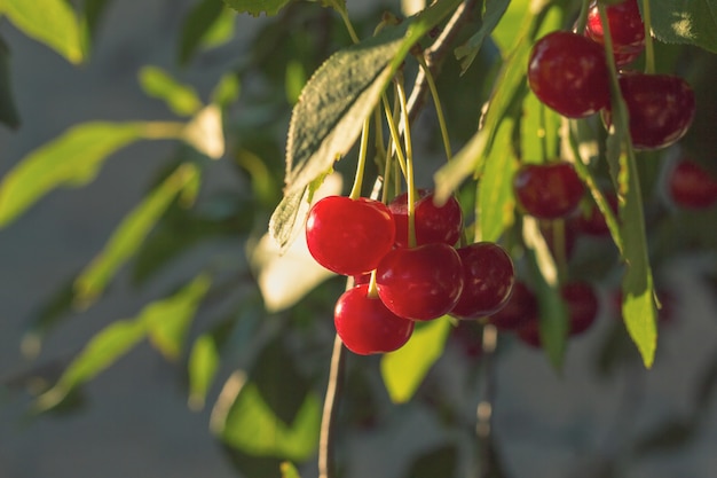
the cluster of red cherry at (404, 266) grasp width: 1.9 in
the cherry at (656, 108)_width: 0.8 in
3D dist the cherry stem at (436, 106) to the cherry at (656, 108): 2.0 in
the cherry at (656, 108) range from camera: 13.6 in
